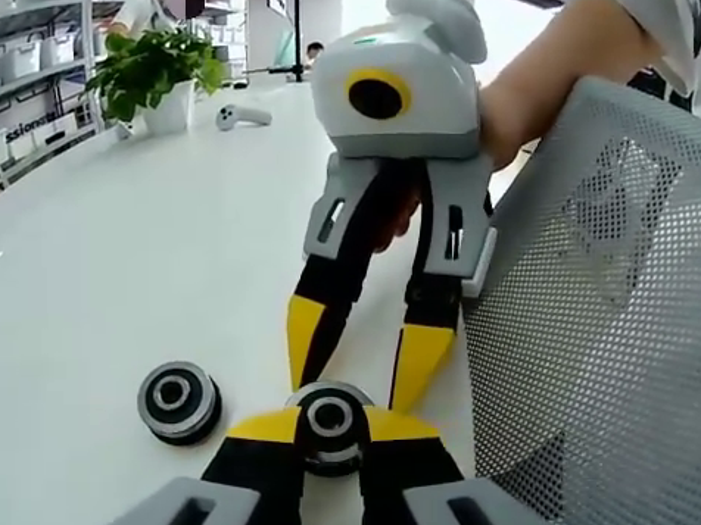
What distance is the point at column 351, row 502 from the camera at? 10.4 centimeters
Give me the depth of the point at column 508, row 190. 21.6 centimeters
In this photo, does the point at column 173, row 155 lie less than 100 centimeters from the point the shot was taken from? yes
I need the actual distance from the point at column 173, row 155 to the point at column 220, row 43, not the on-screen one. 376.6 centimeters
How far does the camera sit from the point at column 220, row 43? 294.1 centimeters
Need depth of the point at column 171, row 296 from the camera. 20.1 centimeters
